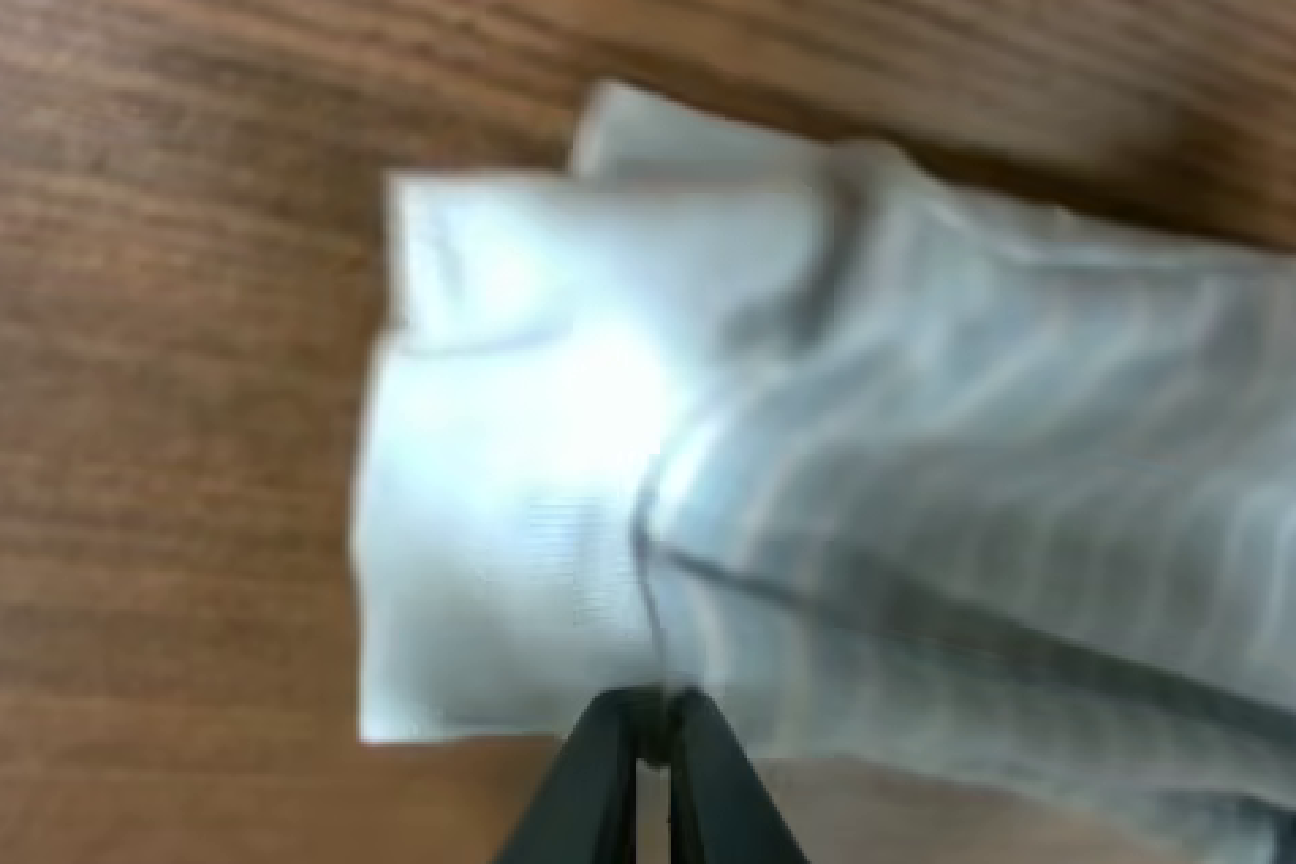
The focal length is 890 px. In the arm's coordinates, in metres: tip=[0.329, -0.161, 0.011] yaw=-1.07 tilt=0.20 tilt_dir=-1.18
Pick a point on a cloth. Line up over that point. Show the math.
Cloth: at (976, 474)
Spot straight below the gripper: (624, 615)
Error right in the image ~ 0.047 m
Error up in the image ~ 0.015 m
Image right, in the arm's axes = (cos(yaw), sin(yaw)) = (cos(-1.07), sin(-1.07)) = (0.480, -0.877)
Image up, in the arm's axes = (-sin(yaw), cos(yaw)) = (0.877, 0.480)
Move = error right * image right + error up * image up = 0.047 * (0.480, -0.877) + 0.015 * (0.877, 0.480) = (0.036, -0.034) m
New position = tip + move = (0.329, -0.161) + (0.036, -0.034) = (0.365, -0.195) m
Distance to move = sqrt(0.036**2 + (-0.034)**2) = 0.050 m
Lined up before the move (within 0.02 m)? 0.050 >= 0.02, so no
